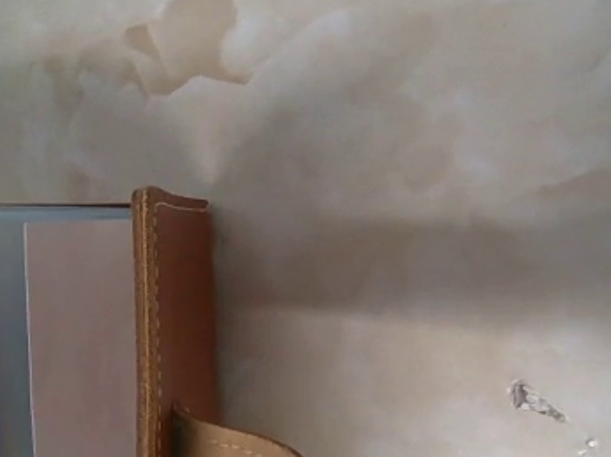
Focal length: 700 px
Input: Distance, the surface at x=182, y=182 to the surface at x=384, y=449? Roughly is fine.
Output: Approx. 9 cm.
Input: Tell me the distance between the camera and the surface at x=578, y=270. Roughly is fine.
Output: Approx. 14 cm.
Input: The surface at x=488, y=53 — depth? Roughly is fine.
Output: Approx. 15 cm.
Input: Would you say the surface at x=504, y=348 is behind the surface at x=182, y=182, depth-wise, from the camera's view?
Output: No.
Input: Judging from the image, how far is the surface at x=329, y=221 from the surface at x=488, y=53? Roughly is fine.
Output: Approx. 5 cm.
